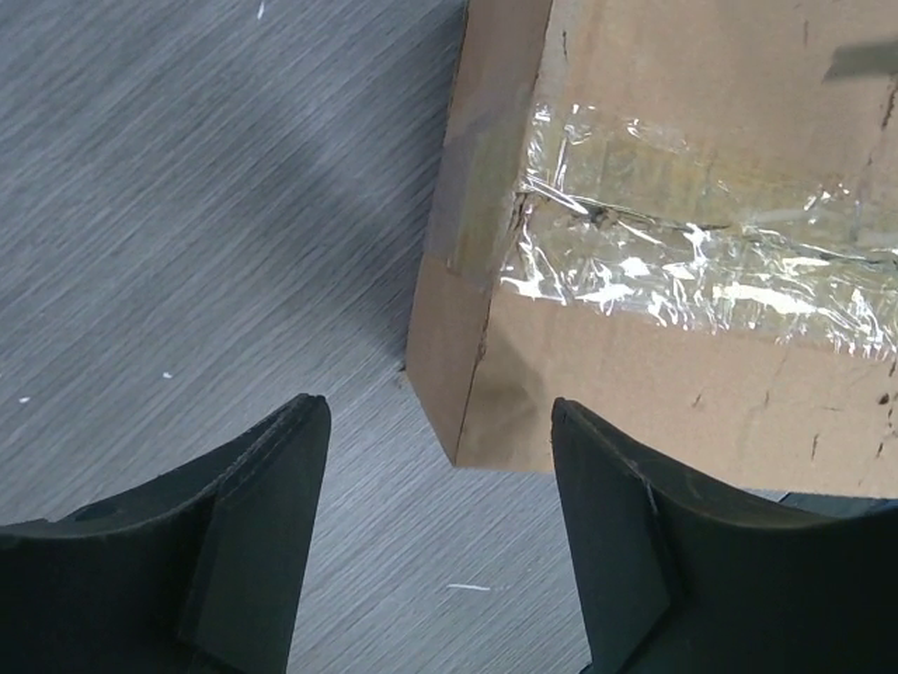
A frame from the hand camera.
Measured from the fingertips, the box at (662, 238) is 8 cm away.
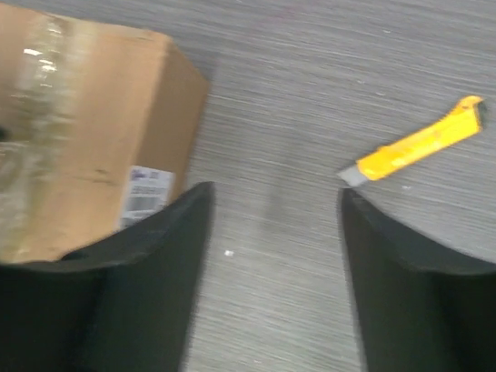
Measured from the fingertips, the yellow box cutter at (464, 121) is 24 cm away.
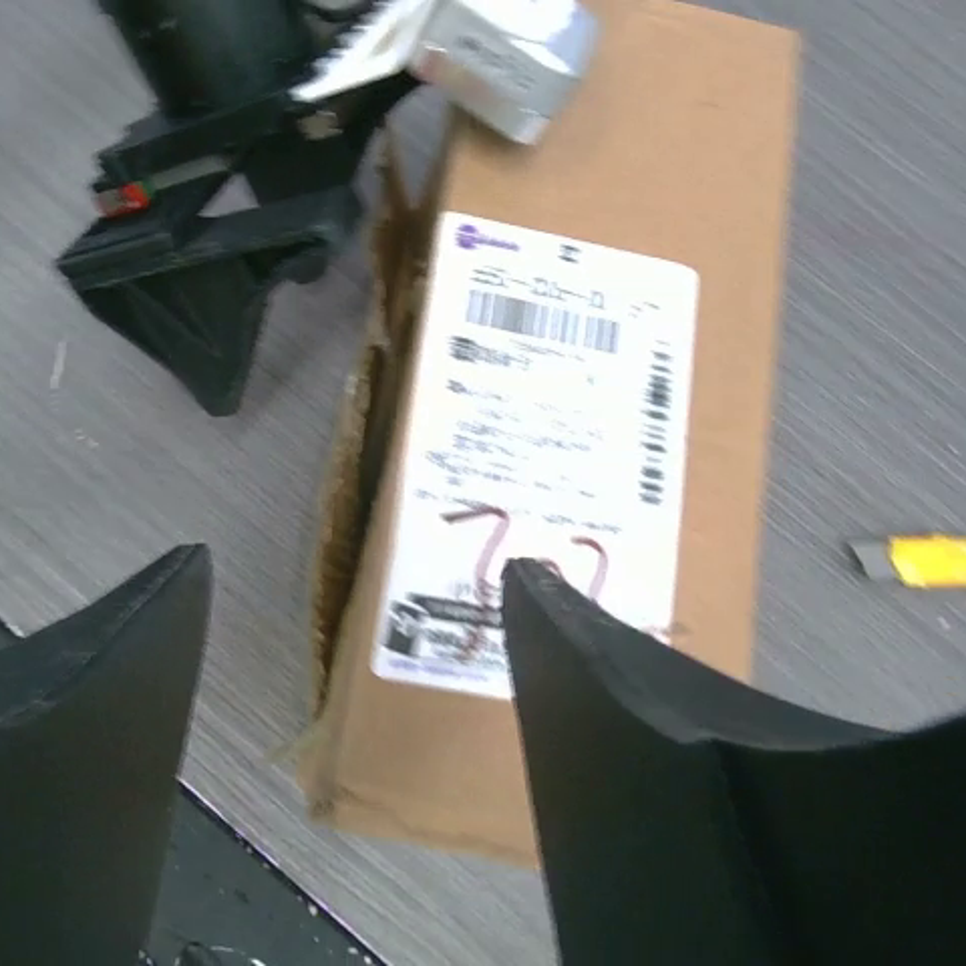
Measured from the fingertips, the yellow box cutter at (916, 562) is 36 cm away.
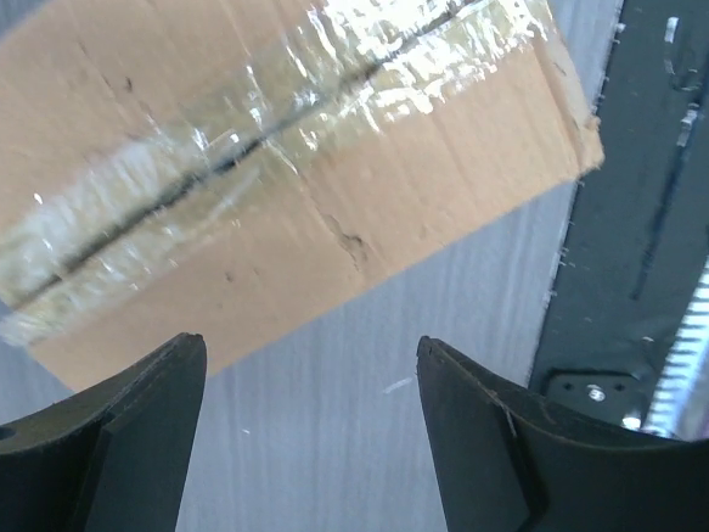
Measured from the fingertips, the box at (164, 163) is 11 cm away.
